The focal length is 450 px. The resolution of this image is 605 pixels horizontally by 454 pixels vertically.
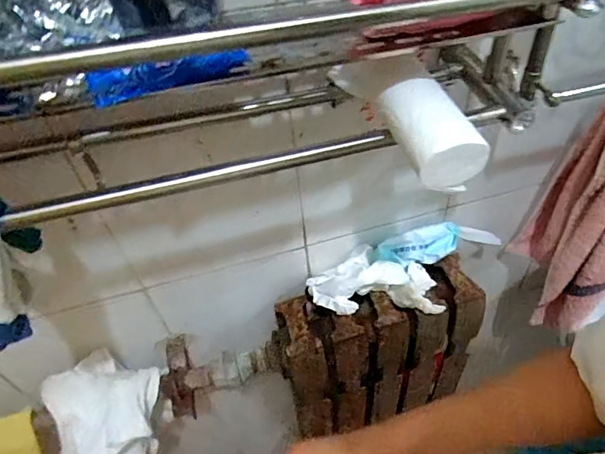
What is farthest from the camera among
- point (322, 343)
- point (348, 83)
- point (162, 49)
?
point (322, 343)

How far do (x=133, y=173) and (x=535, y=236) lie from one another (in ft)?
1.777

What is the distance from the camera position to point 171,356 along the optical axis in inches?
24.60

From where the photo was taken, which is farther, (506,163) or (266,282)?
(266,282)

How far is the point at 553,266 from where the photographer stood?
1.928ft

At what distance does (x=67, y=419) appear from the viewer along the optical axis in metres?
0.532

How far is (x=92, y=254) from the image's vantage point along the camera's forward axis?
0.505m

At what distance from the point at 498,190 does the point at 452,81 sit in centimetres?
27.4

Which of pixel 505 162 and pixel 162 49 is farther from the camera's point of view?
pixel 505 162

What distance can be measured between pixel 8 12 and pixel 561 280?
0.645m

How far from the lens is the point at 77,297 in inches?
21.31

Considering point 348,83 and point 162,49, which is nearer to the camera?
point 162,49

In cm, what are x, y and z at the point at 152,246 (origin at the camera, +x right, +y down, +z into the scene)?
(-16.6, 2.1, 52.2)

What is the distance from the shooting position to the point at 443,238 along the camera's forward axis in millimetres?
585

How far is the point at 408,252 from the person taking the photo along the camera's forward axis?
1.905ft

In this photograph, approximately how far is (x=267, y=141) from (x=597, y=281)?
46.7 cm

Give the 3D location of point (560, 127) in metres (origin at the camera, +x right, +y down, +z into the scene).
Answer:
(0.331, -0.127, 0.547)

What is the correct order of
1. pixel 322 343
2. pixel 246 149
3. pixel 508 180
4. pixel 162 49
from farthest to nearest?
1. pixel 508 180
2. pixel 322 343
3. pixel 246 149
4. pixel 162 49

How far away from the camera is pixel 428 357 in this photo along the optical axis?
2.050ft

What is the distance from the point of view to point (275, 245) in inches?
22.45

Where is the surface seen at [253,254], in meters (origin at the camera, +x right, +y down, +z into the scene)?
(-0.060, 0.035, 0.576)

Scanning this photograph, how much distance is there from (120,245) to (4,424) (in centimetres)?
27.3

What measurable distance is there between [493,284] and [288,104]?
583 millimetres
